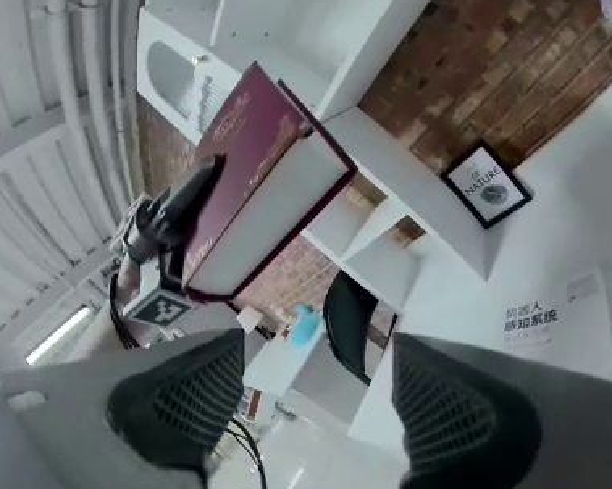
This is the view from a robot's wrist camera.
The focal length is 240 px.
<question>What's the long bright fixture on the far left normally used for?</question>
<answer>Lighting the room</answer>
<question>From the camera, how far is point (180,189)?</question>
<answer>21.5 centimeters</answer>
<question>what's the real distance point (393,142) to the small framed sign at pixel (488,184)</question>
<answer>27.2 centimeters</answer>
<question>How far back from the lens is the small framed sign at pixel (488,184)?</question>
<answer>52.4 centimeters</answer>
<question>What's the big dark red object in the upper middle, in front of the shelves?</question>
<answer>It's a thick hardcover book with a dark red cover.</answer>
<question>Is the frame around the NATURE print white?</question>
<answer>No, the frame around that print is black.</answer>
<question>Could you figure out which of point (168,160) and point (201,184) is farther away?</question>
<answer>Point (168,160)</answer>
